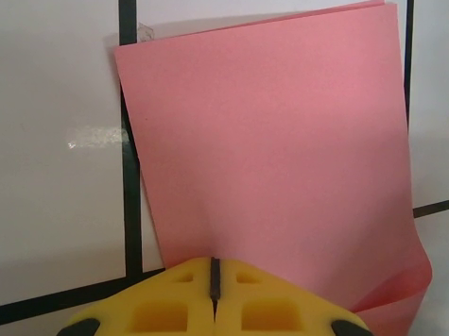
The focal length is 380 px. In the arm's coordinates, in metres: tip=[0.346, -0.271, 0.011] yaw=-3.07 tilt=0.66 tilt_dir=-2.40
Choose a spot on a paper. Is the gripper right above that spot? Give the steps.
Paper: pixel (268, 150)
Spot straight below the gripper: (210, 274)
Gap right in the image ≈ 0.018 m
Gap up in the image ≈ 0.032 m
Image right, in the arm's axes = (cos(yaw), sin(yaw)) = (cos(-3.07), sin(-3.07)) = (-0.997, -0.072)
Image up, in the arm's axes = (-sin(yaw), cos(yaw)) = (0.072, -0.997)
Move = gap right × image right + gap up × image up = 0.018 × (-0.997, -0.072) + 0.032 × (0.072, -0.997) = (-0.016, -0.033) m
Target = tip + move = (0.346, -0.271) + (-0.016, -0.033) = (0.330, -0.304) m
Distance to move = √((-0.016)² + (-0.033)²) = 0.037 m
Lined up (within 0.02 m)? 0.037 ≥ 0.02, so no
